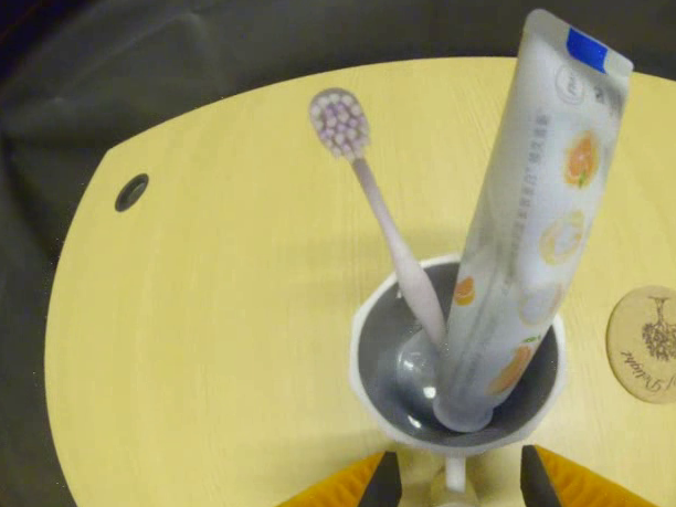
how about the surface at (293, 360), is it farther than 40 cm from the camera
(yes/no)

No.

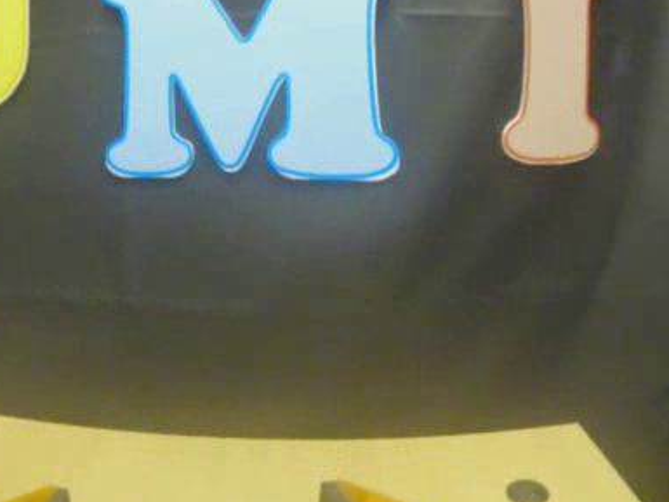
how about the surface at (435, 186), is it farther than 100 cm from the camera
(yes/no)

No.

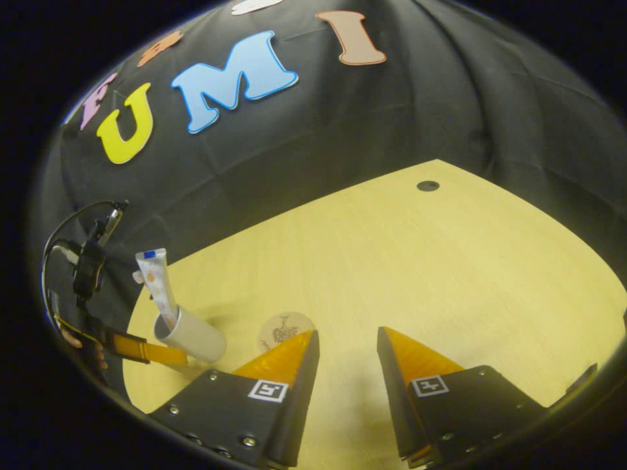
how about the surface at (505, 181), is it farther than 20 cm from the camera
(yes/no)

Yes.

